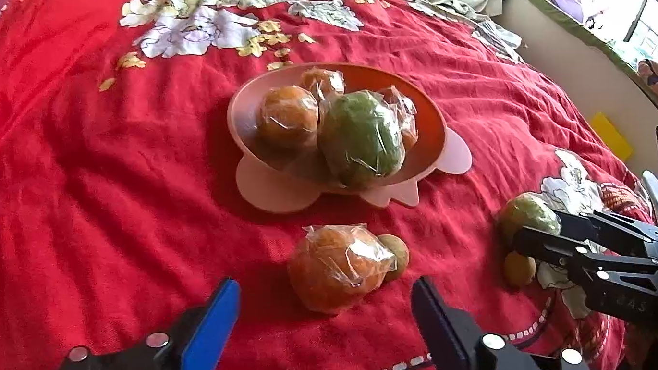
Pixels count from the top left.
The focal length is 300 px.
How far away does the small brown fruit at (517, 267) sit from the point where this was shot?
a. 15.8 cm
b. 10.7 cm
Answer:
a
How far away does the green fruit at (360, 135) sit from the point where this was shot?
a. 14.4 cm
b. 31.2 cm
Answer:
a
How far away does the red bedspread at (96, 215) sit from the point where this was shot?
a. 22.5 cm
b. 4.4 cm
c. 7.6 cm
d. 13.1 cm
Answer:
d
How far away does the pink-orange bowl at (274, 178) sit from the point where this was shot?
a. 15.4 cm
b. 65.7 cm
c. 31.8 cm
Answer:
a
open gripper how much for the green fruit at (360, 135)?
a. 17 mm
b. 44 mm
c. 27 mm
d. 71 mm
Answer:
b
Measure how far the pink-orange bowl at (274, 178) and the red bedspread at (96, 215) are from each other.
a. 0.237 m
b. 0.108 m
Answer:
b
